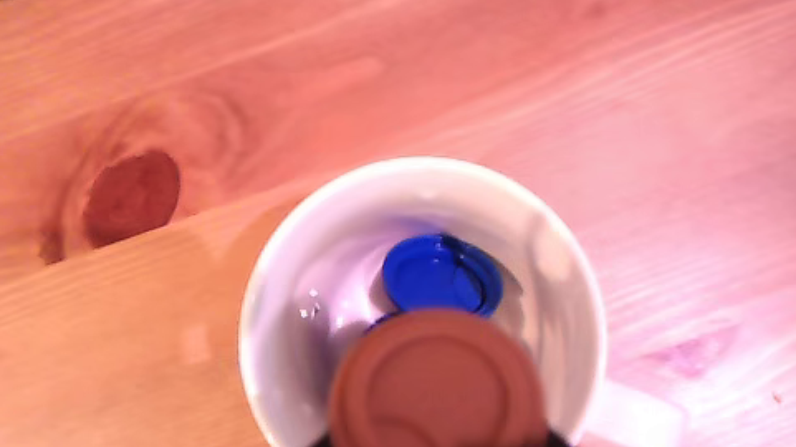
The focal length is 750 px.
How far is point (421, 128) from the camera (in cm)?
25.8
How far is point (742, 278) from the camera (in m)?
0.246
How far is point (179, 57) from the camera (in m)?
0.266
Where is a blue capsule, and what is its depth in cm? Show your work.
Pixel: (441, 277)
Endpoints: (381, 269), (501, 277)
Size in pixels = sqrt((501 - 381)**2 + (277 - 269)**2) = 120 px
True size ~ 3.8 cm
Depth = focal length * true size / size in pixels = 750 * 3.8 / 120 = 23.8 cm
